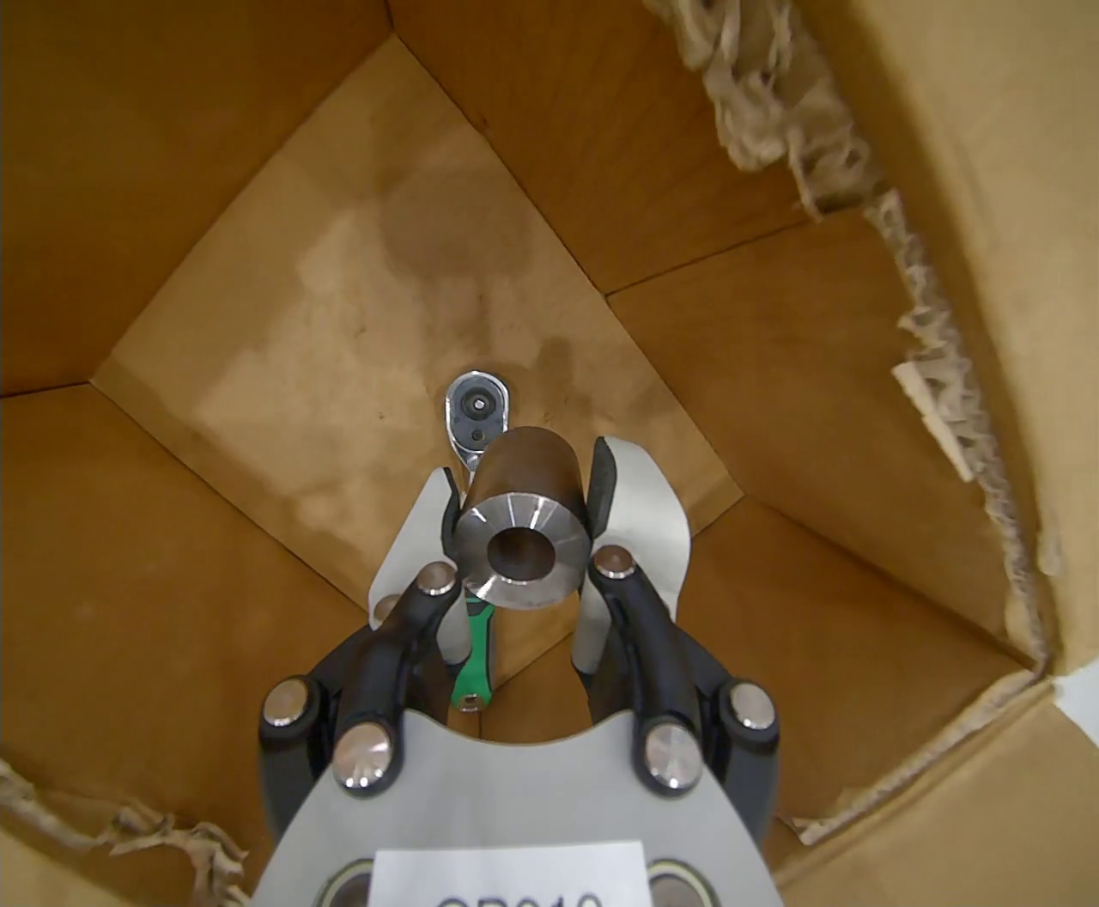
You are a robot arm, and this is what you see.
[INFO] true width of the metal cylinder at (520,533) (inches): 1.2
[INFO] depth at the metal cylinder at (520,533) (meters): 0.106
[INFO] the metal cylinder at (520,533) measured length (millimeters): 53
